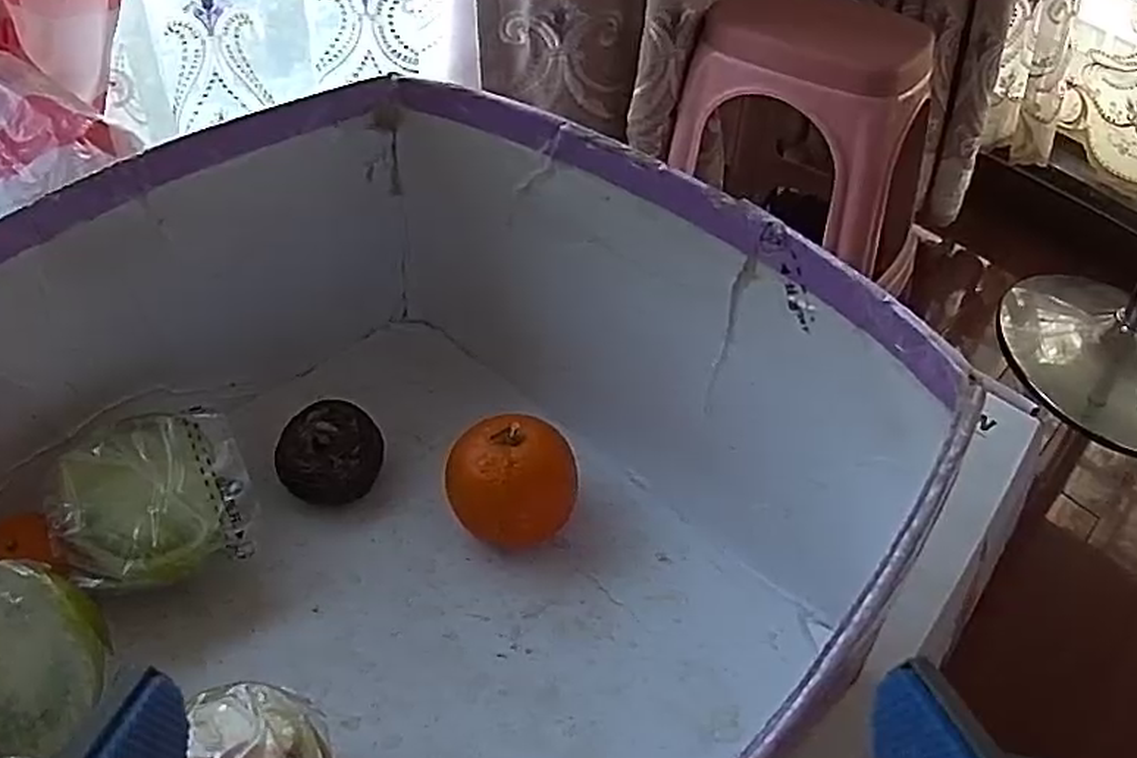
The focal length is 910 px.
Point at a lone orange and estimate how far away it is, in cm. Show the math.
Position in the image: (511, 482)
Edge pixels: (510, 413), (510, 551)
Size in the image = 551 - 413 = 138 px
Physical size ~ 4.5 cm
Depth = focal length * physical size / size in the image = 910 * 4.5 / 138 = 29.7 cm
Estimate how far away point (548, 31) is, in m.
1.062
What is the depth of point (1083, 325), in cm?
129.6
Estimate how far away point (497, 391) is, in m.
0.362
